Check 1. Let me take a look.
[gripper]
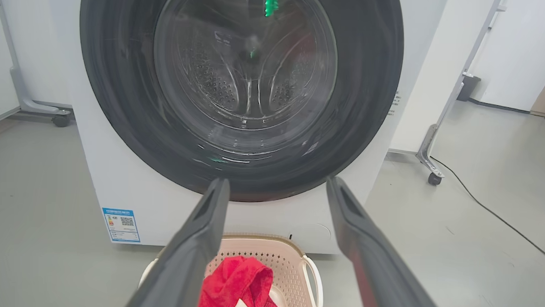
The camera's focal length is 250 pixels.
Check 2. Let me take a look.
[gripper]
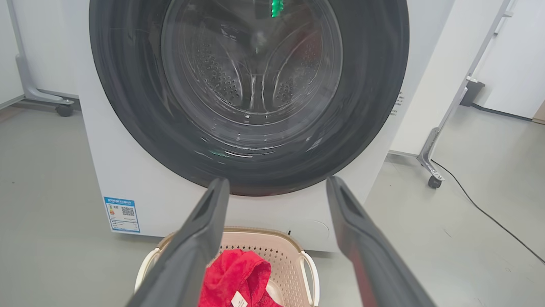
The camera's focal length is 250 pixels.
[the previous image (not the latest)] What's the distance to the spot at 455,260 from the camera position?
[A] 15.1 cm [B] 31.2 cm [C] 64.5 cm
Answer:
C
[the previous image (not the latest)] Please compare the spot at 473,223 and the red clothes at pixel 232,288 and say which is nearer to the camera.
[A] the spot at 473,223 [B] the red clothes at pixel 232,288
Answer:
B
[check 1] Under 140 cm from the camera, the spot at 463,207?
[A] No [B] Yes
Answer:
B
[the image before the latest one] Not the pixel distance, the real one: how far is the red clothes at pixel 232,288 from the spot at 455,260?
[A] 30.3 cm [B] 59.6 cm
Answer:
B
